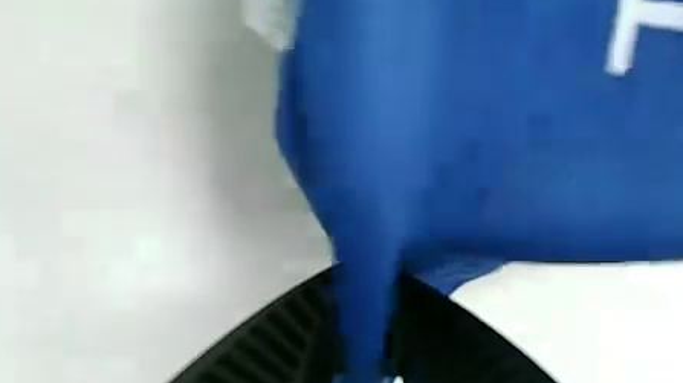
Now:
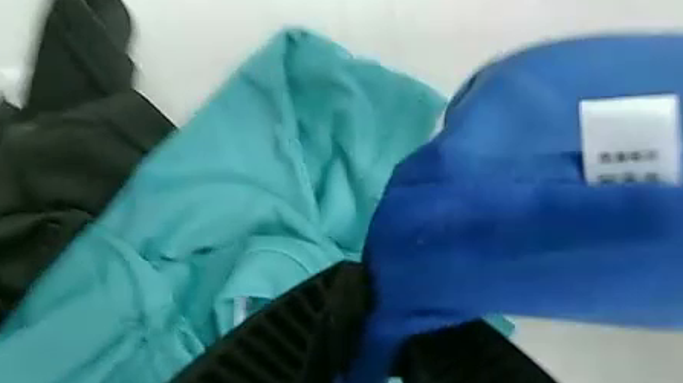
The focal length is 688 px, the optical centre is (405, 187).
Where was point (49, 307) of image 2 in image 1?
out of view
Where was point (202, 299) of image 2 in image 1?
out of view
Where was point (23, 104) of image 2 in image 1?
out of view
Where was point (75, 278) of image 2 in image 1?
out of view
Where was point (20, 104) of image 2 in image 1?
out of view
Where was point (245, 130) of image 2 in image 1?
out of view
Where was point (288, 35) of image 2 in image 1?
out of view
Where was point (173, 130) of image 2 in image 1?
out of view
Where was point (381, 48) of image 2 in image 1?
out of view
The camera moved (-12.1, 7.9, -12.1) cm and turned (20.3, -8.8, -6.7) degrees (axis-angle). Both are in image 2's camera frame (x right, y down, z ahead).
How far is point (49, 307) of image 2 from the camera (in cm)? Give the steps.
In image 1: out of view, so can't triangulate
Depth ≈ 28.4 cm
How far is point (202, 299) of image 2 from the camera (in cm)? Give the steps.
In image 1: out of view, so can't triangulate
Depth ≈ 28.2 cm
